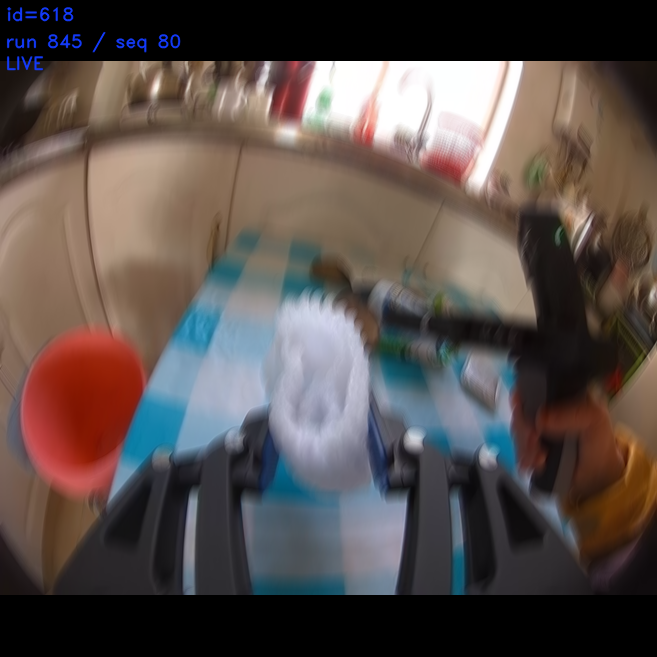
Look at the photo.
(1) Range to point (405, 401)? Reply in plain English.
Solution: About 0.223 m.
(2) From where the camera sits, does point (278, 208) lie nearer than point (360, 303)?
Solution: nope
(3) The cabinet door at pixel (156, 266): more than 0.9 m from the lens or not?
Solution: nope
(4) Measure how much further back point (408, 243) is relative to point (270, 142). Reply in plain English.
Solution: Point (408, 243) sits 0.142 m further back.
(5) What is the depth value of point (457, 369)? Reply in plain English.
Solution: Roughly 0.286 m from the viewpoint.
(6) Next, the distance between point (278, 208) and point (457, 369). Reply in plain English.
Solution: The distance is about 0.405 m.
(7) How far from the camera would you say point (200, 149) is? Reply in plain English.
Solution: Somewhere near 0.335 m.
